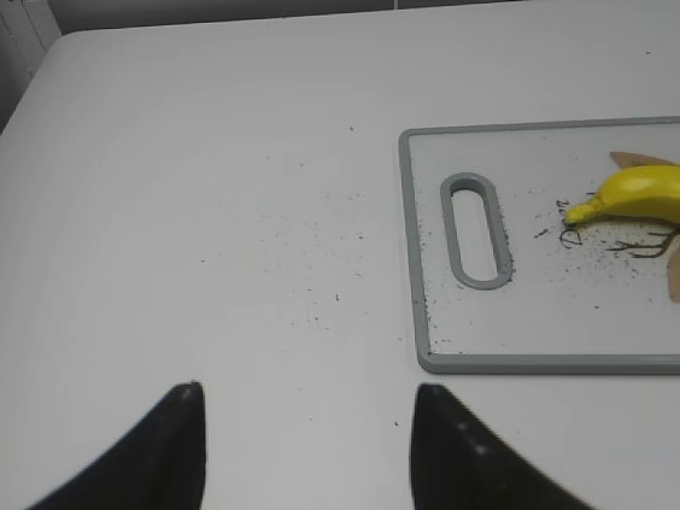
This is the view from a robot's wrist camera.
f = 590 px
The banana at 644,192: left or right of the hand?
Right, that's it.
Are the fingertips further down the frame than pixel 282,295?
Yes.
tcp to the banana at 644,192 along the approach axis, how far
Roughly 29.4 centimeters.
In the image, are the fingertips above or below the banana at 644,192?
The fingertips appear below the banana at 644,192 in the image.
